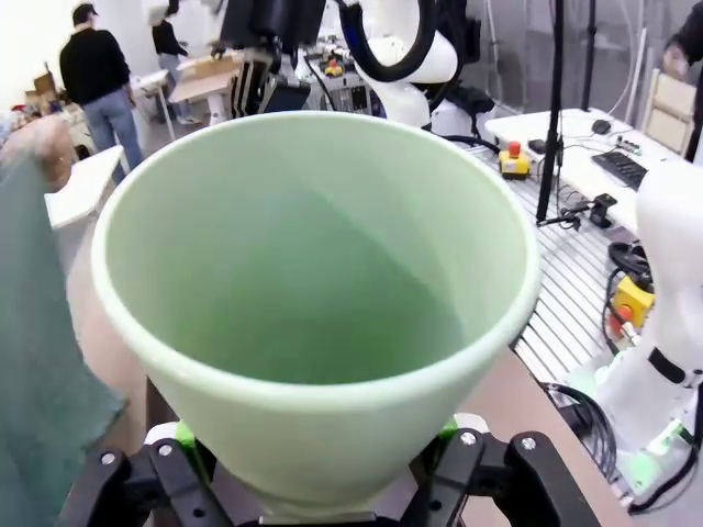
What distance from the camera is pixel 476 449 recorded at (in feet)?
0.30

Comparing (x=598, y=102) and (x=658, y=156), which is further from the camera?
(x=598, y=102)

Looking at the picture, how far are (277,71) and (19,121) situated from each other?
4.84m

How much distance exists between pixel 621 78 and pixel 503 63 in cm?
142.8

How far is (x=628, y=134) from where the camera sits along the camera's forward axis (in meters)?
1.09

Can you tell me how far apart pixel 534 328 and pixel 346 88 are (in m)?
2.15

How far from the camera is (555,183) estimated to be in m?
0.97

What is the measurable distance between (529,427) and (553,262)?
0.51 m

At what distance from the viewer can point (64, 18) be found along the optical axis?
3375 millimetres

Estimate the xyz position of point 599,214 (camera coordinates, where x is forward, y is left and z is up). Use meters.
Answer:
(0.827, -0.623, 0.141)

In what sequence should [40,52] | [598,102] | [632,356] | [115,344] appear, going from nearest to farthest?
[632,356]
[115,344]
[598,102]
[40,52]

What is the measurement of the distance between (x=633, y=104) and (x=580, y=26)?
0.89m

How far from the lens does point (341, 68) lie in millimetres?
2351

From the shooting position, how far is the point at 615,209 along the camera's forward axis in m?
0.80

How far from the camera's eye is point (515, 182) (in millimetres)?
1036

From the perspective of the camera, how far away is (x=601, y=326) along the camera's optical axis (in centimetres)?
63.1

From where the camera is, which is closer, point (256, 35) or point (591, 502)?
point (256, 35)

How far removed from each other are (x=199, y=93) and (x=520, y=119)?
168.3 centimetres

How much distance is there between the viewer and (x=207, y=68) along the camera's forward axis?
236.3cm

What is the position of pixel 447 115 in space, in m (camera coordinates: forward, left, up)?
(2.298, -0.649, 0.976)

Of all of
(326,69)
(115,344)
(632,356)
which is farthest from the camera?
(326,69)

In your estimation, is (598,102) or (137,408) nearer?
(137,408)

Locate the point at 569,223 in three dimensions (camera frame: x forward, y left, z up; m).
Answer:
(0.874, -0.560, 0.121)
